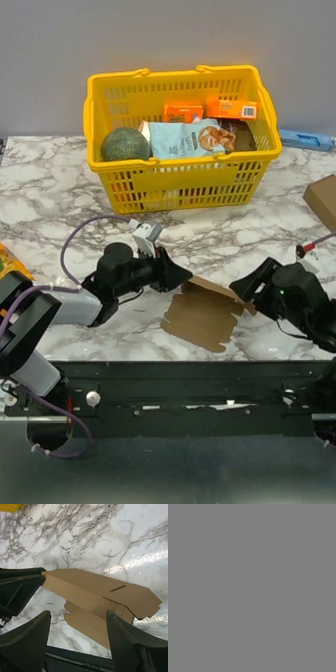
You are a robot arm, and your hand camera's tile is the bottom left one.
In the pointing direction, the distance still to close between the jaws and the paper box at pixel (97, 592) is 4.0 centimeters.
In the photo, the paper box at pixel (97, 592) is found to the right of the gripper.
